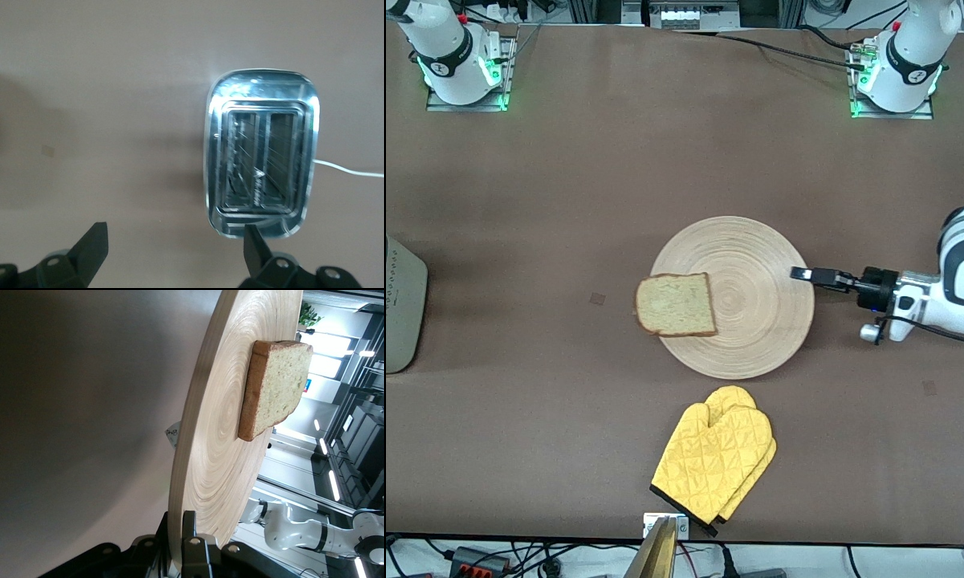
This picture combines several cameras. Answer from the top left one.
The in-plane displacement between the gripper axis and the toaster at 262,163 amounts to 0.110m to the right and 0.015m up.
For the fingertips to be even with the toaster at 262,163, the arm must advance 0.168m.
